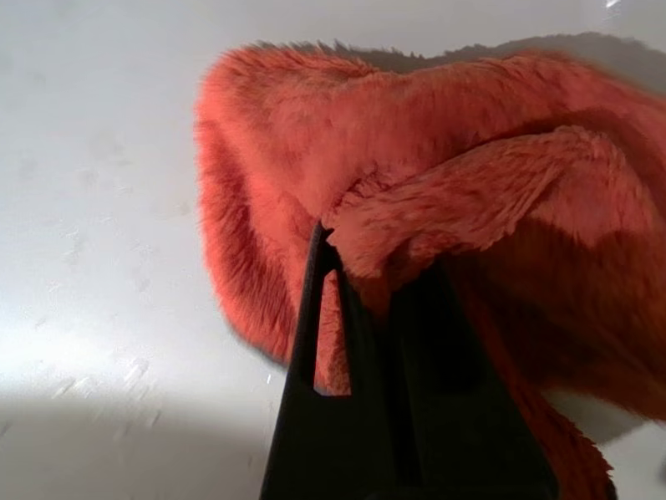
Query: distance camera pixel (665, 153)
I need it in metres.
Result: 0.120 metres.
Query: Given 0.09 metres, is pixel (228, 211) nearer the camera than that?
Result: No.
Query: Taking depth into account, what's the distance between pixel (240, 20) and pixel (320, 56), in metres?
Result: 0.022 metres.
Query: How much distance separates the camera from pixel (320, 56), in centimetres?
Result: 12.9 centimetres.
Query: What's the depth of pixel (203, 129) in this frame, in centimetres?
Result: 13.5 centimetres.
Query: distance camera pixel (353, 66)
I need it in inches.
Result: 5.0 inches.
